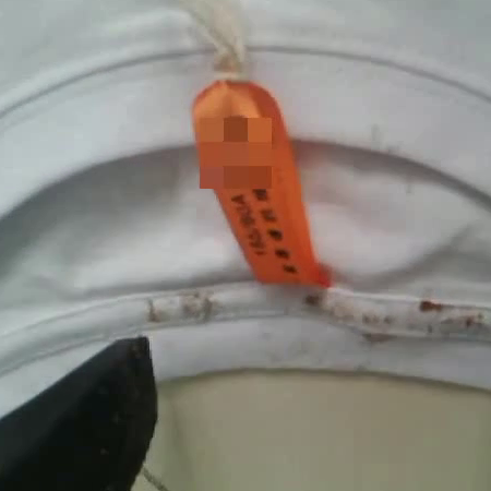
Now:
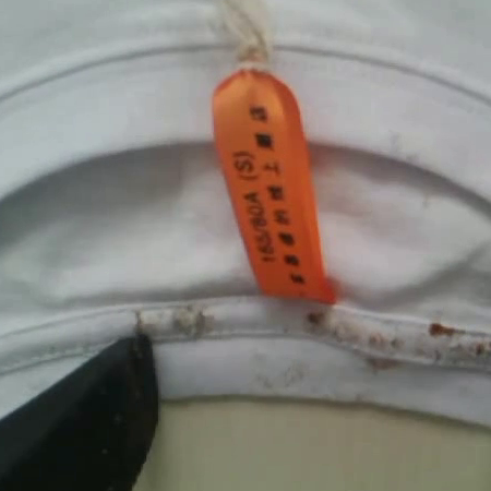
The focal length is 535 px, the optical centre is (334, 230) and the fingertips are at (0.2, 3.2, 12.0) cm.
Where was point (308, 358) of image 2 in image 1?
[310, 335]
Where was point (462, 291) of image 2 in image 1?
[450, 270]
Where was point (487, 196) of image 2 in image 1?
[468, 182]
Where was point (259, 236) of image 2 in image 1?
[249, 233]
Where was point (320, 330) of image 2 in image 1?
[317, 310]
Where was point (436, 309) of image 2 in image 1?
[427, 287]
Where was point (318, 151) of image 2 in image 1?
[301, 146]
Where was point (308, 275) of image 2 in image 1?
[299, 265]
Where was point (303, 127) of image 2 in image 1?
[285, 126]
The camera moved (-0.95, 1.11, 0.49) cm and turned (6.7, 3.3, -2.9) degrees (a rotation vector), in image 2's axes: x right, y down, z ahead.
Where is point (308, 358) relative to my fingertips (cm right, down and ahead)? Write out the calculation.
Match in image 1: (310, 335)
Lens distortion: small
With the camera's turn undone = (310, 335) rotated by (-6.7, -3.3, 2.9) degrees = (271, 400)
Parallax in y = 400 - 358 = 42 px
Pixels from centre = 400 - 230 = 170 px
Depth = (focal length × move down - pixels from centre × move ahead) / parallax = (535 × 1.11 - 170 × 0.49) / 42 = (593.85 - 83.3) / 42 = 510.55 / 42 = 12.2 cm
Right of the camera = (x - centre x) × depth / focal length = (308 - 334) × 12.2 / 535 = -0.6 cm
Down from the camera = (y - centre y) × depth / focal length = (358 - 230) × 12.2 / 535 = 2.9 cm
From the fingertips = (right, down, depth) - fingertips = (-0.6, 2.9, 12.2) - (0.2, 3.2, 12.0) = (-0.8, -0.3, 0.2) cm
Between the fingers? yes
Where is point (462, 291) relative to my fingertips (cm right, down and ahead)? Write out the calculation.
Match in image 1: (450, 270)
Lens distortion: small
With the camera's turn undone = (450, 270) rotated by (-6.7, -3.3, 2.9) degrees = (416, 338)
Parallax in y = 338 - 291 = 47 px
Pixels from centre = 338 - 230 = 108 px
Depth = (focal length × move down - pixels from centre × move ahead) / parallax = (535 × 1.11 - 108 × 0.49) / 47 = (593.85 - 52.92) / 47 = 540.93 / 47 = 11.5 cm
Right of the camera = (x - centre x) × depth / focal length = (462 - 334) × 11.5 / 535 = 2.8 cm
Down from the camera = (y - centre y) × depth / focal length = (291 - 230) × 11.5 / 535 = 1.3 cm
From the fingertips = (right, down, depth) - fingertips = (2.8, 1.3, 11.5) - (0.2, 3.2, 12.0) = (2.6, -1.9, -0.5) cm
Between the fingers? no
